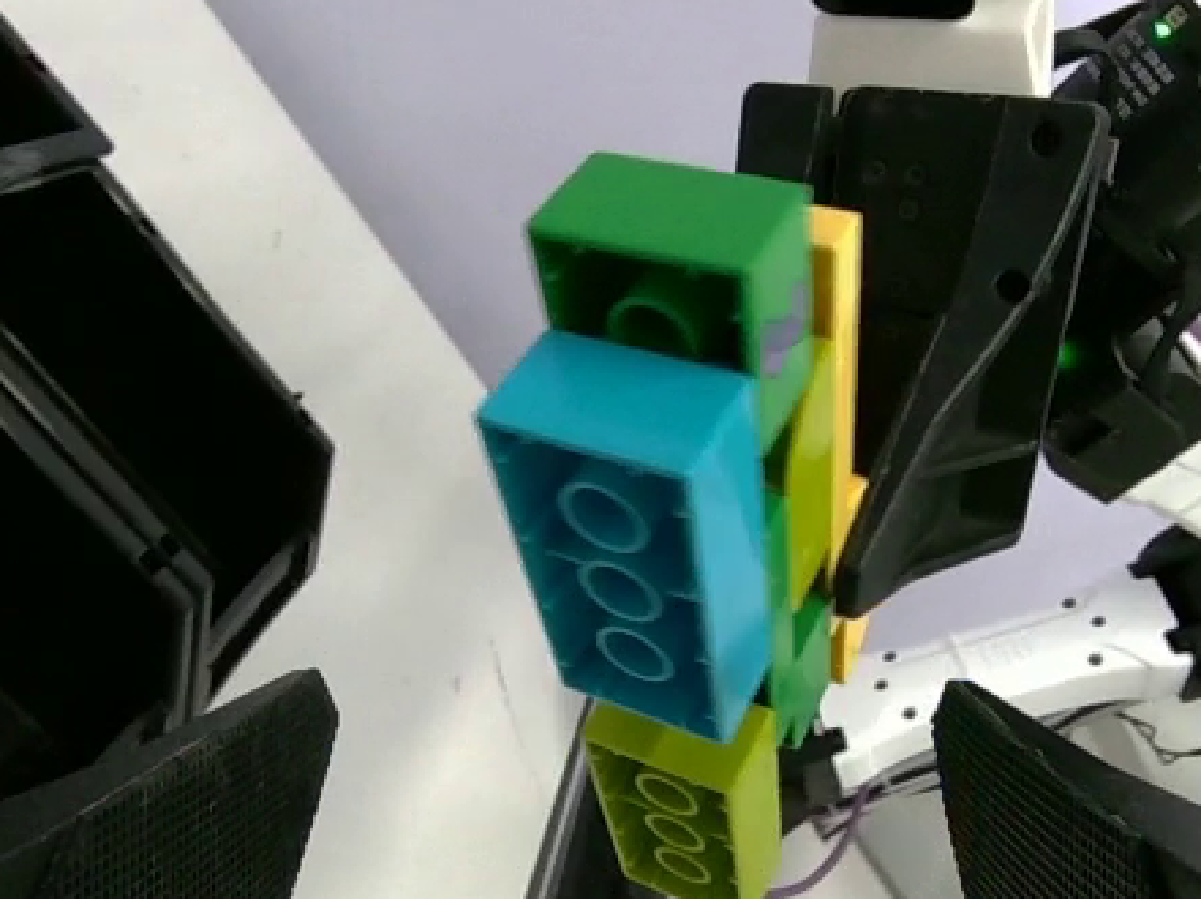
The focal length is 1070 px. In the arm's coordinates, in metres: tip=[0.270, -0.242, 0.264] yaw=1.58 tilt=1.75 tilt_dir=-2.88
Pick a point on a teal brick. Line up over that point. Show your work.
Teal brick: pixel (633, 551)
Where the gripper would land: (626, 697)
Offset right in the image ≈ -0.016 m
Offset up in the image ≈ 0.004 m
Image right, in the arm's axes = (cos(yaw), sin(yaw)) = (cos(1.58), sin(1.58)) = (-0.009, 1.000)
Image up, in the arm's axes = (-sin(yaw), cos(yaw)) = (-1.000, -0.009)
Move = offset right × image right + offset up × image up = -0.016 × (-0.009, 1.000) + 0.004 × (-1.000, -0.009) = (-0.004, -0.016) m
New position = tip + move = (0.270, -0.242) + (-0.004, -0.016) = (0.266, -0.258) m
Length of the move = √((-0.004)² + (-0.016)²) = 0.016 m
Lined up before moving (within 0.02 m)? 0.016 < 0.02, so yes
